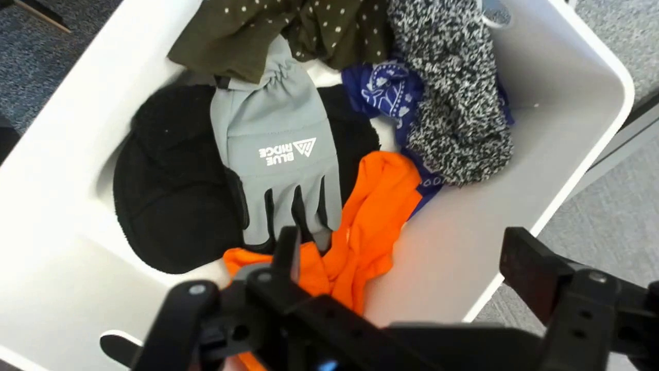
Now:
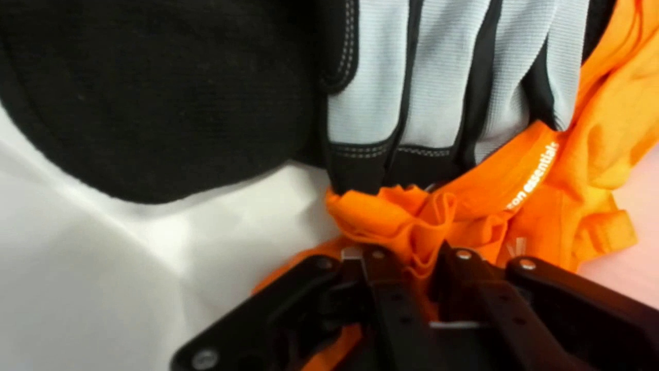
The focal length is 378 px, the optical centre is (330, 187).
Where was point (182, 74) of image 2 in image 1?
[188, 228]
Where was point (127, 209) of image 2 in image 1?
[168, 274]
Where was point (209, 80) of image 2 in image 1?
[198, 228]
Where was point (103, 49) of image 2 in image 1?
[161, 225]
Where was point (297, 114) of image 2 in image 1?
[233, 234]
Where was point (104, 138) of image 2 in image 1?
[162, 253]
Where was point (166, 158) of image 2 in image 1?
[185, 257]
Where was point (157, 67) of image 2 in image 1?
[179, 227]
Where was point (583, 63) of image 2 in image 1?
[343, 201]
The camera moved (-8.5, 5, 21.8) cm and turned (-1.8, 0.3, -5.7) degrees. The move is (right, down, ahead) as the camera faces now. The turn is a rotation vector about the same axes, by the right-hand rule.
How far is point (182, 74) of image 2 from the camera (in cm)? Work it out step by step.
In image 1: (188, 228)
Lens distortion: small
Corrected for the turn = (188, 228) rotated by (1.8, -0.3, 5.7) degrees = (183, 202)
Disparity in y = 202 - 74 = 128 px
Pixels from centre = 202 - 187 = 15 px
Depth = (focal length × move down - pixels from centre × move ahead) / disparity = (378 × 5 - 15 × 21.8) / 128 = (1890 - 327) / 128 = 1563 / 128 = 12.2 cm
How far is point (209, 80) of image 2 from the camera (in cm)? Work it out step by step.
In image 1: (198, 228)
Lens distortion: small
Corrected for the turn = (198, 228) rotated by (1.8, -0.3, 5.7) degrees = (193, 203)
Disparity in y = 203 - 80 = 123 px
Pixels from centre = 203 - 187 = 16 px
Depth = (focal length × move down - pixels from centre × move ahead) / disparity = (378 × 5 - 16 × 21.8) / 123 = (1890 - 348.8) / 123 = 1541.2 / 123 = 12.5 cm
